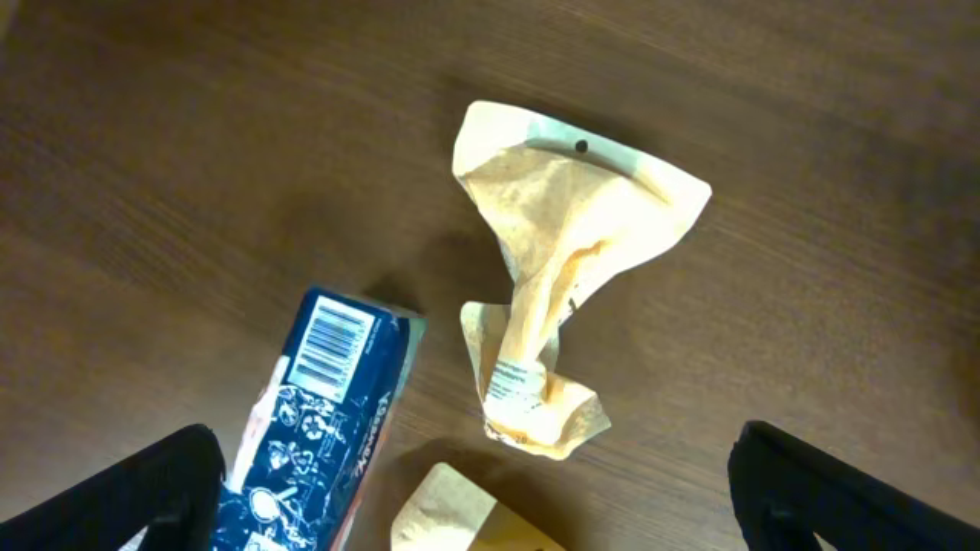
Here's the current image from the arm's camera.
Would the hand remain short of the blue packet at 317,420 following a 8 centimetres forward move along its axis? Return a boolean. True
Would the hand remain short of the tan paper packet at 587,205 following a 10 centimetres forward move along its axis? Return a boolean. True
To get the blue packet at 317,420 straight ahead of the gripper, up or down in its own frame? In the gripper's frame, the vertical direction toward the blue packet at 317,420 is down.
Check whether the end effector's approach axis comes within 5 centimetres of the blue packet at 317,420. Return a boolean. False
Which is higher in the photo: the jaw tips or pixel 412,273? Pixel 412,273 is higher in the photo.
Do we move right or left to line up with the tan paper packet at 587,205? To reach the tan paper packet at 587,205, the hand has to go right.
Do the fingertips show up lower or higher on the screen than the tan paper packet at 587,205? The fingertips are lower in the 2D image.
